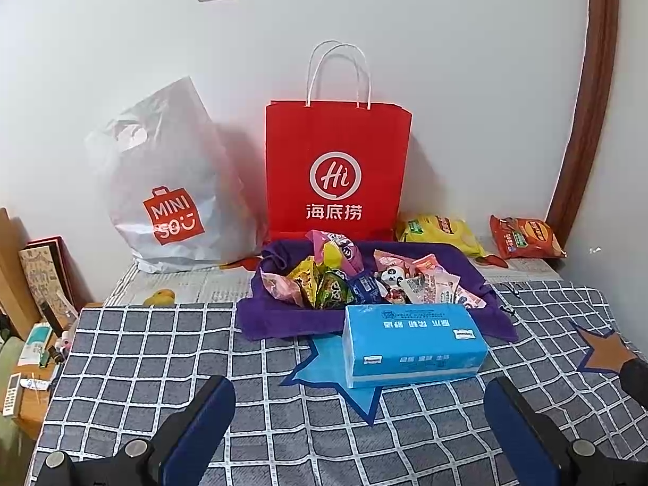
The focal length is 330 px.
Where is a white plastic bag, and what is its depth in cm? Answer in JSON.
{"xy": [171, 187], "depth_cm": 42.3}
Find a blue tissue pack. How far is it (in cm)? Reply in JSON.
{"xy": [390, 343], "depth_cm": 34.2}
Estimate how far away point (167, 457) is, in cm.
6.3
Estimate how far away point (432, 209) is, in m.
0.695
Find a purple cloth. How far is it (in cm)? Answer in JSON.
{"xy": [263, 317], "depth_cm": 39.1}
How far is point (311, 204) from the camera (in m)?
0.540
